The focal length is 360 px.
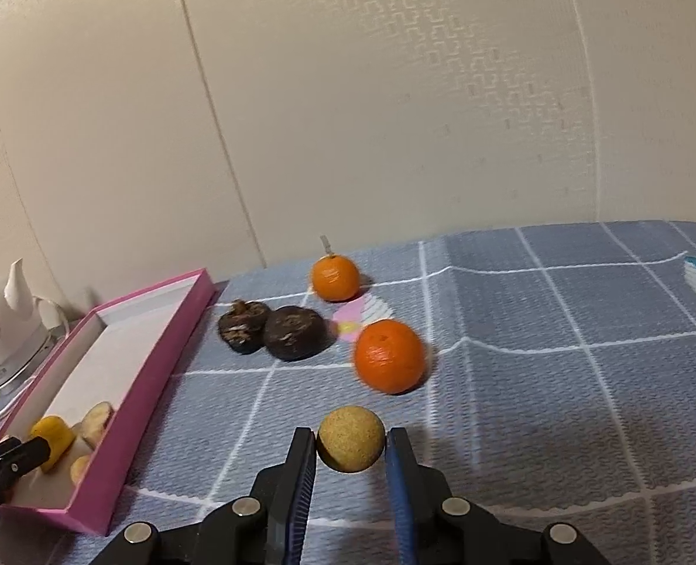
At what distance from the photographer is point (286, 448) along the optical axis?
0.558ft

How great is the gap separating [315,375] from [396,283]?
0.387 ft

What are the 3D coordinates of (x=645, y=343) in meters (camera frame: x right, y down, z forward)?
(0.186, 0.029, 0.167)

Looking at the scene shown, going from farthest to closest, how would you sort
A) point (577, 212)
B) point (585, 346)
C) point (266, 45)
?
point (577, 212)
point (266, 45)
point (585, 346)

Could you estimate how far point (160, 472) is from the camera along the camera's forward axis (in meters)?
0.168

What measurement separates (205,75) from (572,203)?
1.350ft

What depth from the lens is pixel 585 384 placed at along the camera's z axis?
157mm

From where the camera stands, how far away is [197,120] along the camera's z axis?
1.122ft

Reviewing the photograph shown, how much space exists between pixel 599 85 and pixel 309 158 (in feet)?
1.057

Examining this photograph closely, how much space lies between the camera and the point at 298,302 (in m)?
0.310

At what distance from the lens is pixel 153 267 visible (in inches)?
17.10

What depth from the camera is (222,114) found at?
0.338 metres

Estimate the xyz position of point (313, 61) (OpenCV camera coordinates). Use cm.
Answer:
(-3.3, -21.9, 30.5)

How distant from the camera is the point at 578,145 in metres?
0.304

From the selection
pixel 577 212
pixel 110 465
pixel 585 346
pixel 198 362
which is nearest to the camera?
pixel 110 465

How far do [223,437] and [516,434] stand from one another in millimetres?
158

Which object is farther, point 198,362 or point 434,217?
point 434,217

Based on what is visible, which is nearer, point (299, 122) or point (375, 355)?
point (375, 355)

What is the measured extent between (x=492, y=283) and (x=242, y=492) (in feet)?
0.743

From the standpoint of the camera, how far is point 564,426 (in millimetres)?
139

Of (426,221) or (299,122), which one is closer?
(299,122)

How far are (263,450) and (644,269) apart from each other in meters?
0.327

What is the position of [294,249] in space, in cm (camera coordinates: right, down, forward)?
(-6.0, -3.8, 40.6)
